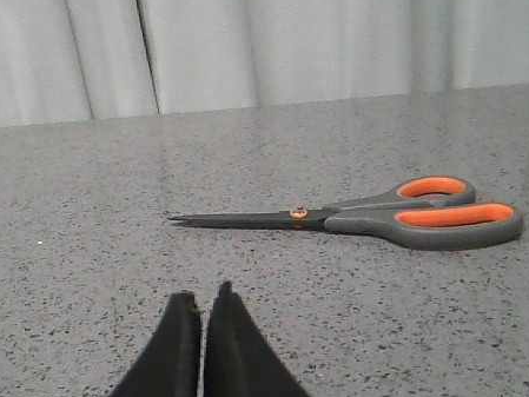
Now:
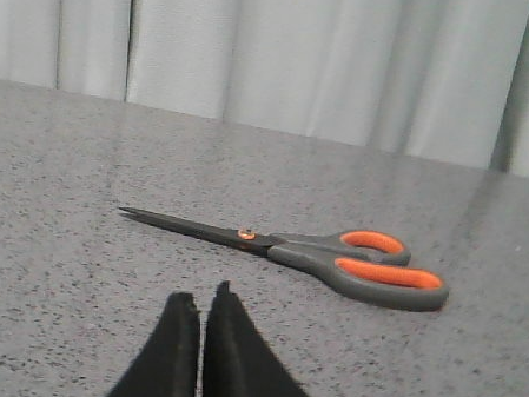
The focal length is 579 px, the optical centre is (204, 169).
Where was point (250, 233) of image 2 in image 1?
[302, 211]
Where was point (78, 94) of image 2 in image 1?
[113, 119]
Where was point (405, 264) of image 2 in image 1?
[472, 201]
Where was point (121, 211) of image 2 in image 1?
[172, 221]
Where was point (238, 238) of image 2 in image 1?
[291, 219]
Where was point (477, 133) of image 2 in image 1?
[524, 46]
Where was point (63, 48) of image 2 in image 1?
[87, 80]
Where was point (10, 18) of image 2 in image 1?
[31, 65]
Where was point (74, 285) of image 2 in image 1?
[140, 304]
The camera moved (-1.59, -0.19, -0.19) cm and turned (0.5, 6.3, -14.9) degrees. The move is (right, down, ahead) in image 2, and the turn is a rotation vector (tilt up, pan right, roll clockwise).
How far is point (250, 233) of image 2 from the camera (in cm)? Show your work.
Same point in image 1: (302, 211)
Lens distortion: small
Without the rotation = (302, 211) rotated by (-0.5, -6.3, 14.9) degrees = (224, 231)
Shift in x = 224 − 250 = -26 px
Pixels from centre = 224 − 204 = 20 px
Depth = (focal length × move right − pixels from centre × move ahead) ÷ shift = (579 × (-1.59) − 20 × (-0.19)) ÷ (-26) = (-920.61 − (-3.8)) ÷ (-26) = -916.81 ÷ (-26) = 35.3 cm
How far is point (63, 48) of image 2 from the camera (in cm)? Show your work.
Same point in image 1: (87, 80)
Lens distortion: small
Without the rotation = (87, 80) rotated by (-0.5, -6.3, 14.9) degrees = (47, 47)
Shift in x = 47 − 63 = -16 px
Pixels from centre = 47 − 204 = -157 px
Depth = (focal length × move right − pixels from centre × move ahead) ÷ shift = (579 × (-1.59) − (-157) × (-0.19)) ÷ (-16) = (-920.61 − 29.83) ÷ (-16) = -950.44 ÷ (-16) = 59.4 cm
